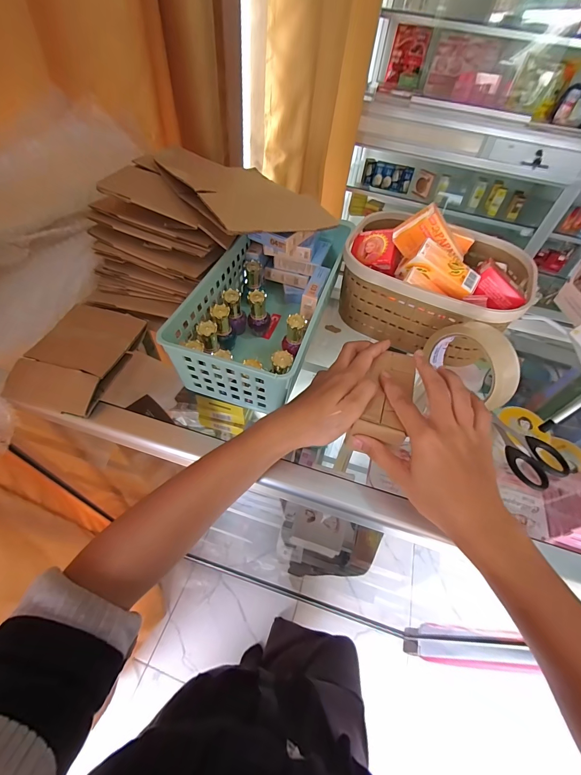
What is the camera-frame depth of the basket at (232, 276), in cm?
40.5
